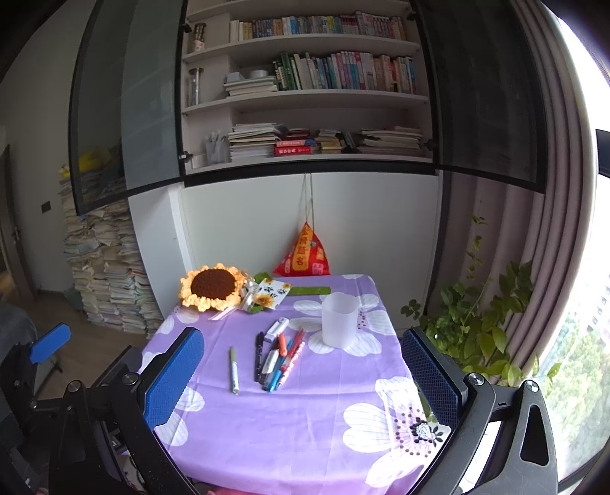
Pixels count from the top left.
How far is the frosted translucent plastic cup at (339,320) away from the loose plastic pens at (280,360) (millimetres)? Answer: approx. 139 mm
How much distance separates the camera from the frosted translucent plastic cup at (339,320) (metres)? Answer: approx. 0.429 m
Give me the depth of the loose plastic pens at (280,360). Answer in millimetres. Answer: approx. 428 mm
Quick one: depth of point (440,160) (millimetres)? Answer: approx. 765 mm
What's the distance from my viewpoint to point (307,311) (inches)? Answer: approx. 23.1 in
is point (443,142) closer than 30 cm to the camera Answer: no
